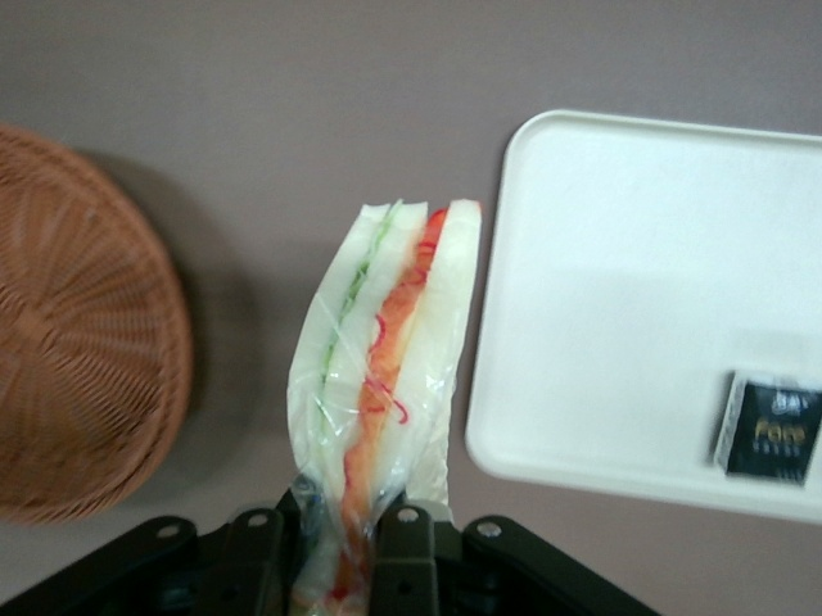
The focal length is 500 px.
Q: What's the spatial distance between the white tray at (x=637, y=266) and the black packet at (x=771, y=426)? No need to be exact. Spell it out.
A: One hundred fifty millimetres.
